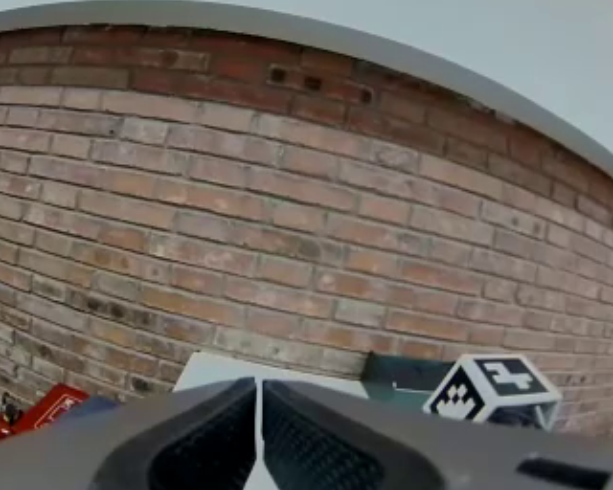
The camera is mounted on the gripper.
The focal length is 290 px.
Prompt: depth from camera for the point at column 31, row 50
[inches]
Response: 18.2in

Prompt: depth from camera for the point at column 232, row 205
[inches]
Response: 23.0in

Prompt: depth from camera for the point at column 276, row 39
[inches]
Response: 21.9in

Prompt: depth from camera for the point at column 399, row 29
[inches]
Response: 17.6in

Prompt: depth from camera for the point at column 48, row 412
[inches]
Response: 17.8in

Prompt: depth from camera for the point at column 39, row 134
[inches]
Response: 19.6in

